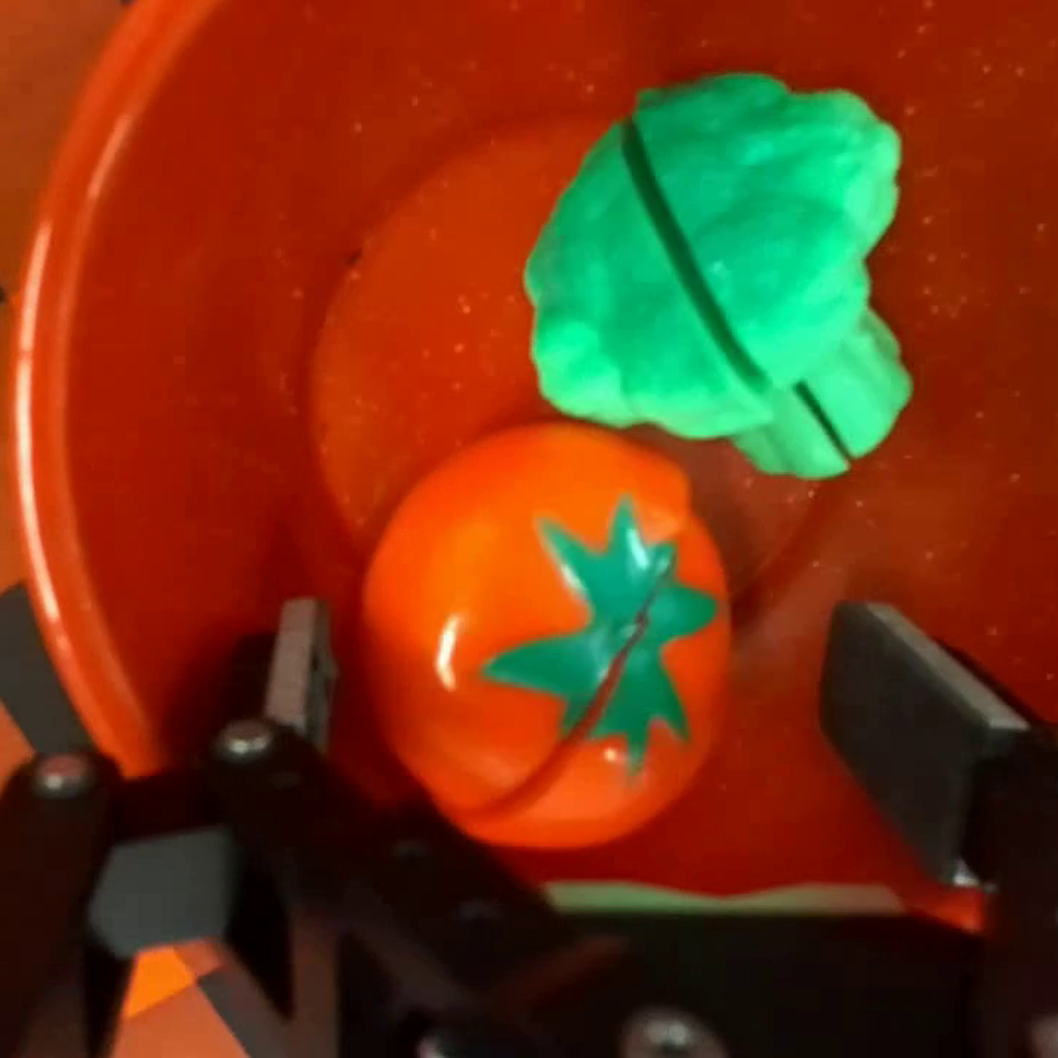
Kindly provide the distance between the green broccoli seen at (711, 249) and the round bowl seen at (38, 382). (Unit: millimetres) Roughly 86 mm
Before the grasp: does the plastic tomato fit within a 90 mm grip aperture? Yes
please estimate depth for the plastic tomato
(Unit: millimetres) Roughly 155 mm
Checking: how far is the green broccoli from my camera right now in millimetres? Roughly 131 mm
